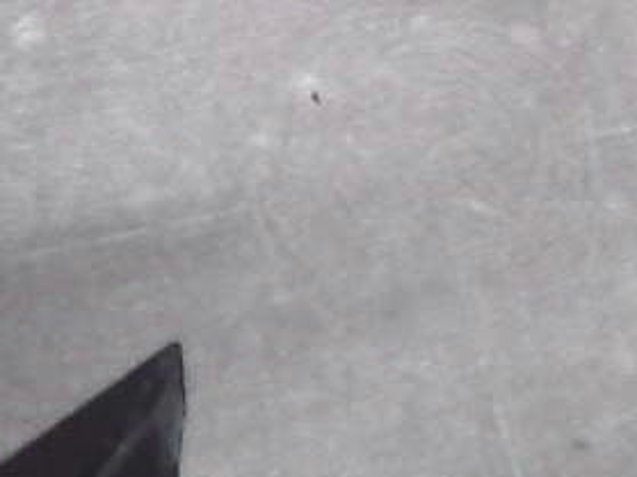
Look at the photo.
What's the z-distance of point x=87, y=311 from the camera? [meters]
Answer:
0.28 meters, roughly.
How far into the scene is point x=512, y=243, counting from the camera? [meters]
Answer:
Roughly 0.30 meters from the viewpoint.
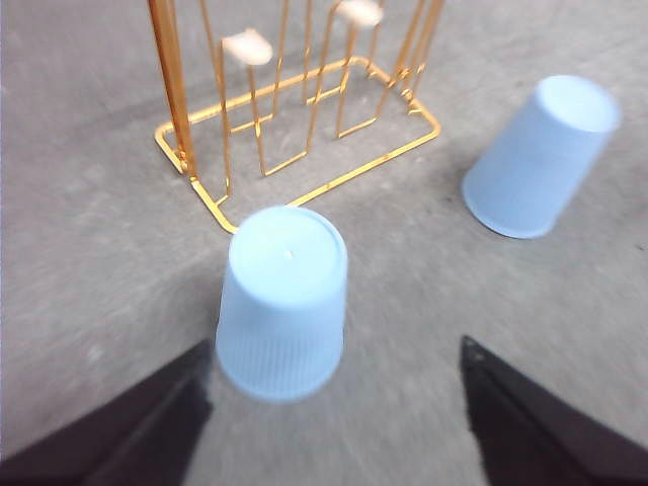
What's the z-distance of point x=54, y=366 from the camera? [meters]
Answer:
0.28 meters, roughly.
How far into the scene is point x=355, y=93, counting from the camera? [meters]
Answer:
Roughly 0.46 meters from the viewpoint.
